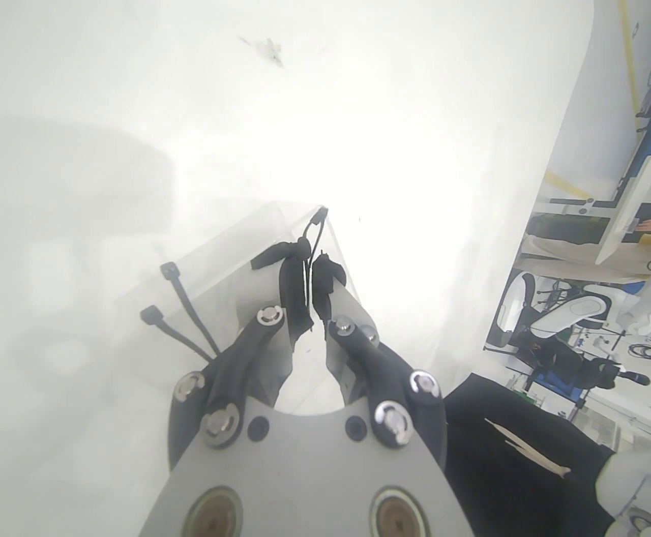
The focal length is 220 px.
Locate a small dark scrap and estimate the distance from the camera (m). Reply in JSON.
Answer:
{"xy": [269, 48], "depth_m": 0.109}

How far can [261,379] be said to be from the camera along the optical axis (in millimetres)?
81

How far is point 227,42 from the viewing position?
3.92 inches

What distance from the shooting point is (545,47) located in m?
0.25

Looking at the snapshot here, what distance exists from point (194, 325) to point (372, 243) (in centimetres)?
14.3

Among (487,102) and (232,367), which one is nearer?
(232,367)

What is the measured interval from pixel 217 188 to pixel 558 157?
11.250ft

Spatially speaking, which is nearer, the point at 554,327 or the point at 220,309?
the point at 220,309

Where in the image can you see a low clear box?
[218, 254]

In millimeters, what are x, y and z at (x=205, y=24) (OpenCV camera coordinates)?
(-45, -100, 94)

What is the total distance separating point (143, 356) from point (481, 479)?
70.4cm

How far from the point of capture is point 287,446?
56mm

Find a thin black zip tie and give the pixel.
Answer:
[316, 218]

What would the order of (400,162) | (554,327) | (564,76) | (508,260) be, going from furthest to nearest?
(554,327) > (508,260) > (564,76) > (400,162)

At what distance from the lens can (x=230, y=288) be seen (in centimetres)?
13.1

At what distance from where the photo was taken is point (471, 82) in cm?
20.1

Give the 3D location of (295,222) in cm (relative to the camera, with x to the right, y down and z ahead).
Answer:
(-1.1, -2.8, 14.3)

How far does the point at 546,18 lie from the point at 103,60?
40.4 cm

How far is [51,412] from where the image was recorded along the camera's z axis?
101 millimetres

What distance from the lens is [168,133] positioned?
0.10 meters
